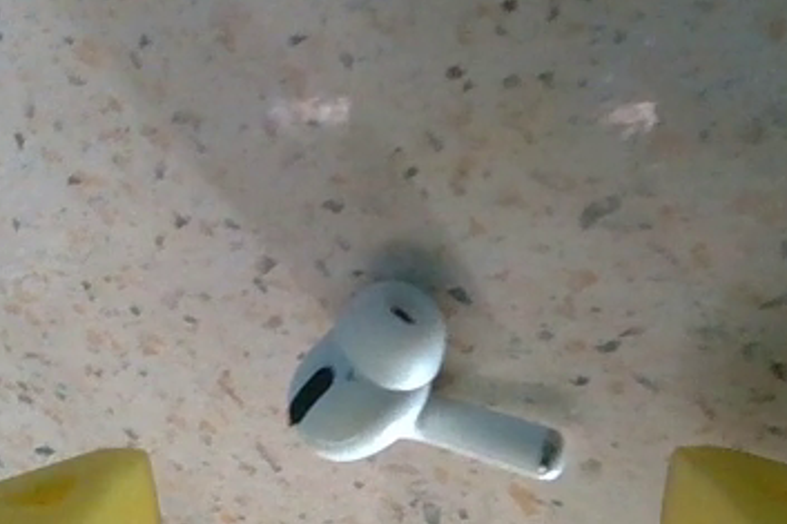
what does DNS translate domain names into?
IP addresses

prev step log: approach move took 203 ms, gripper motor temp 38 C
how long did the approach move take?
The approach move took 203 ms.

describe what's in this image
A single white wireless earbud lies on a speckled beige surface, with two yellow gripper fingertips at the bottom corners.

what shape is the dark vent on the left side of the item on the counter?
elongated oval

